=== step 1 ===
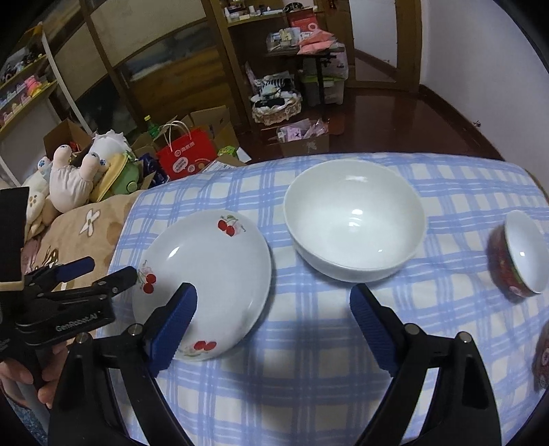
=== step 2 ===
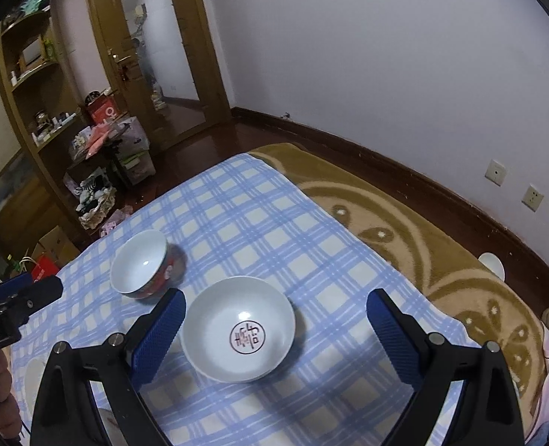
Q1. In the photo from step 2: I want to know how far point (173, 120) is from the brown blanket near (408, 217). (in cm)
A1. About 227.4 cm, straight-line.

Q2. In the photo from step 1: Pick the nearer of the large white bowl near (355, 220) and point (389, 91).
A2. It's the large white bowl near (355, 220).

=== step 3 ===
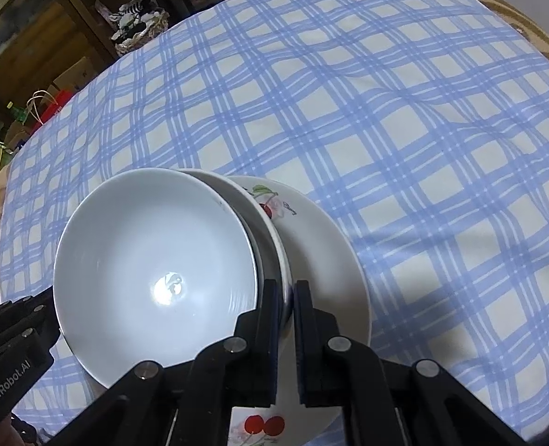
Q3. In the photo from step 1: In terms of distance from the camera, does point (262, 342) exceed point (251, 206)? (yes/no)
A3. No.

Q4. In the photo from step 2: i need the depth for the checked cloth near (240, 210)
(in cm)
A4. 37.5 cm from the camera.

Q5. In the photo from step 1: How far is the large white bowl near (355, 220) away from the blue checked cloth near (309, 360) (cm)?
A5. My estimate is 15.7 cm.

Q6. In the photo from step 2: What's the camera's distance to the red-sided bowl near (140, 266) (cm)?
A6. The depth is 32.2 cm.

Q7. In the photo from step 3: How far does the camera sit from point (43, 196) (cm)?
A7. Its depth is about 32.7 cm.

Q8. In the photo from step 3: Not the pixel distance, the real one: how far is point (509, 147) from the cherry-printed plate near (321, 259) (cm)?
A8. 18.1 cm or so.

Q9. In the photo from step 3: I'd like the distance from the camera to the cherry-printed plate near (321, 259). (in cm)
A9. Somewhere near 16.7 cm.

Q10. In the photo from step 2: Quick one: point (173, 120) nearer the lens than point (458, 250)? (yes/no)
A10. No.

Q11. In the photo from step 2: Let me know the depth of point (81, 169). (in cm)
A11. It's 111.2 cm away.

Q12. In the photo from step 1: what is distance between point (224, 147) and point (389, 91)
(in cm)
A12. Around 156.6 cm.

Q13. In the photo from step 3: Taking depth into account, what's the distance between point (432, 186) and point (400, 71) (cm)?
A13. Somewhere around 12.5 cm.

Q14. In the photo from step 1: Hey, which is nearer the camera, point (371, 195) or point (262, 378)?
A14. It looks like point (262, 378) is nearer.

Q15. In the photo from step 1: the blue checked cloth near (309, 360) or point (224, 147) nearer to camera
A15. The blue checked cloth near (309, 360), I think.

